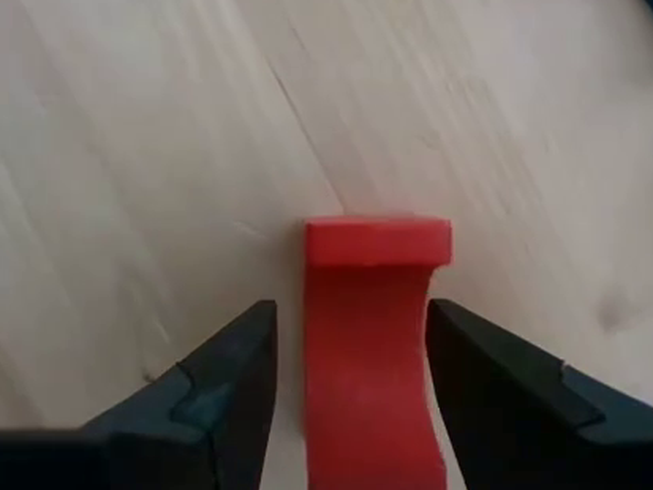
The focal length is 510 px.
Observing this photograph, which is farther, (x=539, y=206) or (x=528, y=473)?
(x=539, y=206)

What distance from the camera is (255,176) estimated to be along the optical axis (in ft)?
0.418

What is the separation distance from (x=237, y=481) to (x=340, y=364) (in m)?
0.045

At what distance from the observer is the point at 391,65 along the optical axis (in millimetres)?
127

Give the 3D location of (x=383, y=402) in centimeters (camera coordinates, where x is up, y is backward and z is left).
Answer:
(-3.4, -11.1, -1.2)

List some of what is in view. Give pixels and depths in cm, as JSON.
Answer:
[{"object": "red arch-shaped block", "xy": [378, 253], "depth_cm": 10.3}]

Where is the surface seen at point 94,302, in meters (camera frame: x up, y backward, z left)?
(-0.015, -0.128, 0.059)

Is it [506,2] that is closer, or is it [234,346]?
[234,346]

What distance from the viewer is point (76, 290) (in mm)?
128

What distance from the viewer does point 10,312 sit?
0.127 m

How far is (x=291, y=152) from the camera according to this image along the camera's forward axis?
127 mm

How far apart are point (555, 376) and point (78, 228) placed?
111 mm

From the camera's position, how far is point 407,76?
12.7 cm

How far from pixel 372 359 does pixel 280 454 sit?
4.3 centimetres

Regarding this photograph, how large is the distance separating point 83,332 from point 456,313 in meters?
0.092

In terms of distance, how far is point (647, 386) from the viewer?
0.138m

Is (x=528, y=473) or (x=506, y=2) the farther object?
(x=506, y=2)

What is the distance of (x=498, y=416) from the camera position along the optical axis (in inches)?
3.25
